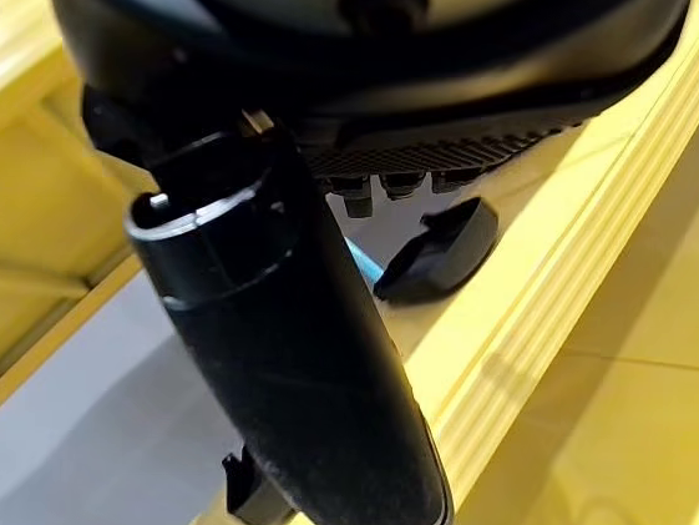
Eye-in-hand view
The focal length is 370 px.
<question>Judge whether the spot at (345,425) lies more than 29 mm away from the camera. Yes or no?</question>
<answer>yes</answer>
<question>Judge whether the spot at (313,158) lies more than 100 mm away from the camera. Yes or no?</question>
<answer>no</answer>
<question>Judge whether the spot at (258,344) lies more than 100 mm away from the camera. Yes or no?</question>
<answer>no</answer>
